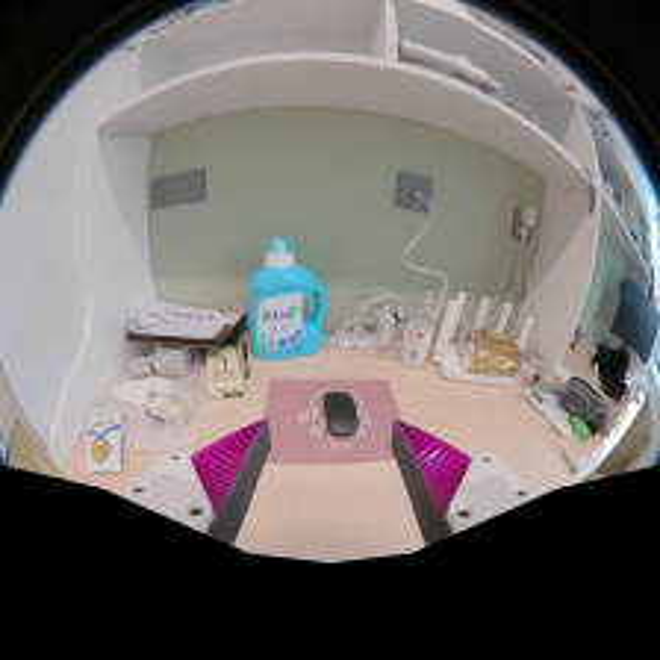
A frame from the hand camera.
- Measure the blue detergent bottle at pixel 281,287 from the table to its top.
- 26.4 cm
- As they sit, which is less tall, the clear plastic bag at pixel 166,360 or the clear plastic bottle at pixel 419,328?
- the clear plastic bag
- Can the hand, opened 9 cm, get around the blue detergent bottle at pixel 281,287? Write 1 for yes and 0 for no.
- 0
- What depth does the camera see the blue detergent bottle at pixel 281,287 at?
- 52.2 cm
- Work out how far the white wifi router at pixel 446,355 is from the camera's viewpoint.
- 61.2 cm
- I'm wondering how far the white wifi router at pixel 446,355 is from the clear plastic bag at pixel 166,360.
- 66.5 cm
